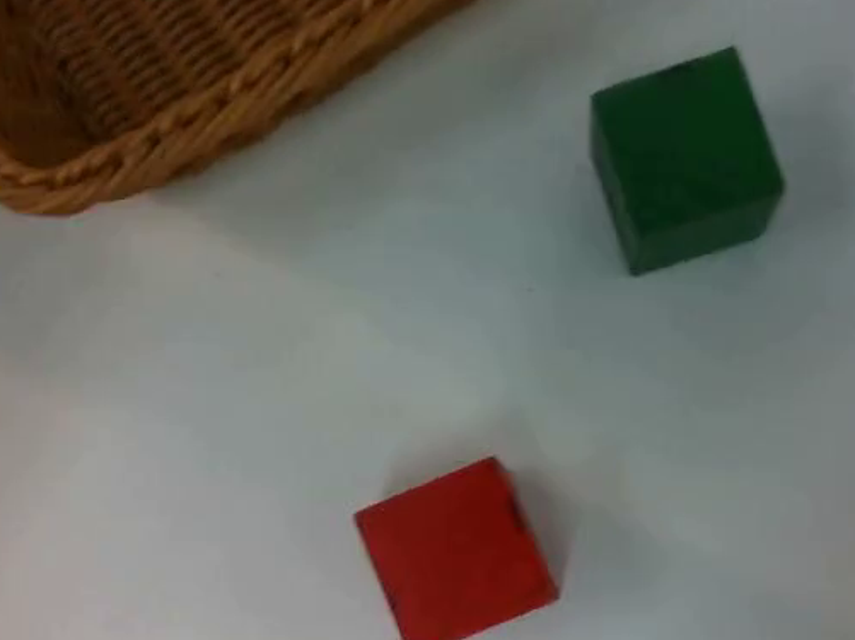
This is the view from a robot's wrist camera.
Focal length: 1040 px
1. will need to grip the red cube at column 461, row 567, how wide is it
I need it in cm.
around 4.7 cm
2. how far away is the red cube at column 461, row 567 from the camera in this shot
I need it in cm.
around 31.7 cm
3. Which is nearest the camera out of the basket at column 89, row 98 and the green cube at column 685, row 157?
the green cube
